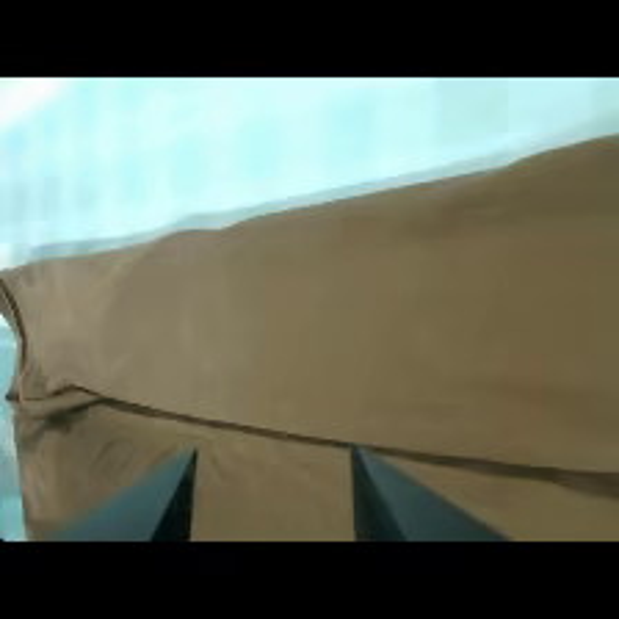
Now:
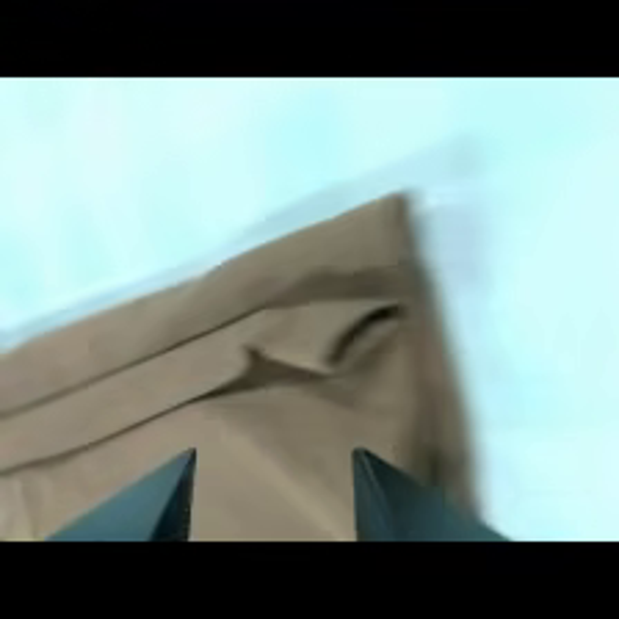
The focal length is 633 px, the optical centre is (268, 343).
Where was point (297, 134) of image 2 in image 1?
out of view
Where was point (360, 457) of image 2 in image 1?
on the gripper
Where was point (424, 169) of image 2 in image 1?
out of view
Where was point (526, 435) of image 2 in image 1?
out of view
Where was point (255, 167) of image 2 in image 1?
out of view
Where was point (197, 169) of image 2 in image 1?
out of view
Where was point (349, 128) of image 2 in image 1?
out of view
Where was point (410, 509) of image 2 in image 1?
on the gripper
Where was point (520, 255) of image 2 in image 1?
out of view
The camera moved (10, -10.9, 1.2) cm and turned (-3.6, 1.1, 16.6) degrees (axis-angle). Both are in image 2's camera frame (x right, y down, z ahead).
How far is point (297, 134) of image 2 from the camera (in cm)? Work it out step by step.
Same point in image 1: out of view, so can't triangulate
Estimated depth ≈ 23.2 cm
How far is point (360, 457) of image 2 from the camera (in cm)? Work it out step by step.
Same point in image 1: it moves with the camera, so can't triangulate
Estimated depth ≈ 18.8 cm
